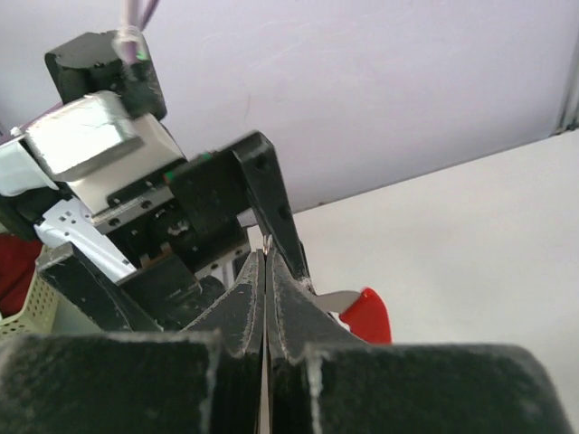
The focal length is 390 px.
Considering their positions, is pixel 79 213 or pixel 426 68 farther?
pixel 426 68

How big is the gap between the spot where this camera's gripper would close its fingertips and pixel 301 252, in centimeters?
8.9

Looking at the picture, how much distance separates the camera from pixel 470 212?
671 mm

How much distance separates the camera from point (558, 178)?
68.4 cm

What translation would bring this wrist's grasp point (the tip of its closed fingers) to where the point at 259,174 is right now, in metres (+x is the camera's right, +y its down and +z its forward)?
(-0.007, -0.040, 0.063)

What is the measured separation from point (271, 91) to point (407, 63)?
0.789 feet

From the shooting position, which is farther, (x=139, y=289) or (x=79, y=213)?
(x=79, y=213)

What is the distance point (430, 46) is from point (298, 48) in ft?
0.753

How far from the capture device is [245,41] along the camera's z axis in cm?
60.8

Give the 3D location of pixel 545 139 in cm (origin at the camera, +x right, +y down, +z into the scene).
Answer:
(49.1, -14.8, 76.9)

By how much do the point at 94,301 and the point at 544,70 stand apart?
0.852m

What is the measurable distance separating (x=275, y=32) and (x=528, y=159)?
51.3 centimetres

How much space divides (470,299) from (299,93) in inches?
16.65

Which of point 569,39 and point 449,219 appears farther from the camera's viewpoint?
point 569,39

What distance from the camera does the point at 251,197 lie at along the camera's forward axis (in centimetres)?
22.6

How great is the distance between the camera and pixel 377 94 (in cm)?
70.8

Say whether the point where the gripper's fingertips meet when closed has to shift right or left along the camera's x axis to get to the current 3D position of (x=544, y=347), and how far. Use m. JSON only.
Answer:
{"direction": "right", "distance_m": 0.317}

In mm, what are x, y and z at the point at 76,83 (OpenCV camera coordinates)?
(-127, -79, 224)

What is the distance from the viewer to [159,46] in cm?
58.6

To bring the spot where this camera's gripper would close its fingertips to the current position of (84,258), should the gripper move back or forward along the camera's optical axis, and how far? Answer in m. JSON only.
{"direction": "forward", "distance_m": 0.048}

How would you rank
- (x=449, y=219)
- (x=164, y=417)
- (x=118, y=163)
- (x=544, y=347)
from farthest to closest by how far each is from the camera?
1. (x=449, y=219)
2. (x=544, y=347)
3. (x=118, y=163)
4. (x=164, y=417)

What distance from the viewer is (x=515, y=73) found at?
0.736 m

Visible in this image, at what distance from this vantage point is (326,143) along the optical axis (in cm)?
75.0

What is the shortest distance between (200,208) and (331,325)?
0.157 m

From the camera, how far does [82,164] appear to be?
0.168 m

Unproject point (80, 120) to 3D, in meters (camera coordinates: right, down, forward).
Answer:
(-0.089, -0.041, 0.161)

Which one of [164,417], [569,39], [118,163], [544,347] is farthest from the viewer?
[569,39]
